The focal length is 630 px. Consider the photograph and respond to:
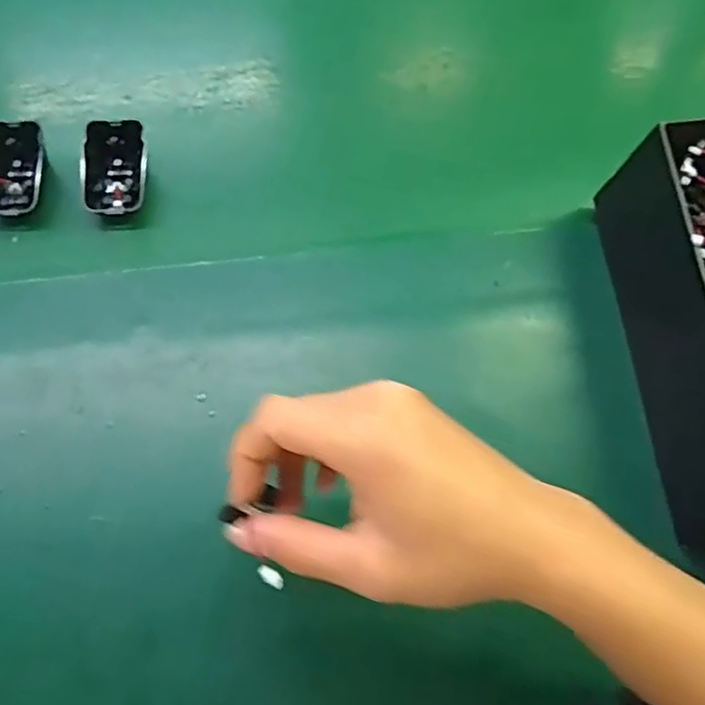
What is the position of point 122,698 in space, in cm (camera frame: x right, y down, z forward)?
(-12.4, 18.0, 35.1)

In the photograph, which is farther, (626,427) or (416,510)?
(626,427)

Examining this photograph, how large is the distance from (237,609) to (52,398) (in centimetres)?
16.8

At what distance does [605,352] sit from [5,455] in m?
0.38

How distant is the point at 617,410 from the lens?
42.8 centimetres

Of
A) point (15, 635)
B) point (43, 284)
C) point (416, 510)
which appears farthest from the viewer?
point (43, 284)

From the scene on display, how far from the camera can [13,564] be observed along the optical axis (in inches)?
14.04

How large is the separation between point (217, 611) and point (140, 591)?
0.05 metres

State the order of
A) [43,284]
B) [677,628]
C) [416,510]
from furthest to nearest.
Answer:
[43,284] → [677,628] → [416,510]

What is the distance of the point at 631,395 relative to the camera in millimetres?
431

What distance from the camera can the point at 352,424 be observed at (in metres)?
0.25

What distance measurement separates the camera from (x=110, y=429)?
38.4 centimetres

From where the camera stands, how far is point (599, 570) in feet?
0.87

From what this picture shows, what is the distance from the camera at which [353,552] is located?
255 millimetres

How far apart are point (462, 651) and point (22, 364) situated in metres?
0.31

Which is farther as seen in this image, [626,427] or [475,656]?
[626,427]

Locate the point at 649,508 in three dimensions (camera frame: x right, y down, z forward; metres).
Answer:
(0.168, 0.085, 0.411)

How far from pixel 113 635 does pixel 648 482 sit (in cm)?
31.9

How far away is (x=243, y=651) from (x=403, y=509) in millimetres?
188

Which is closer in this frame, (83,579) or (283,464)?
(283,464)

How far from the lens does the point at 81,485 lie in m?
0.37

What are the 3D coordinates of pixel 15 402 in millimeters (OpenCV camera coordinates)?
(-213, 31, 381)

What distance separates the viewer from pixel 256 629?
1.252ft
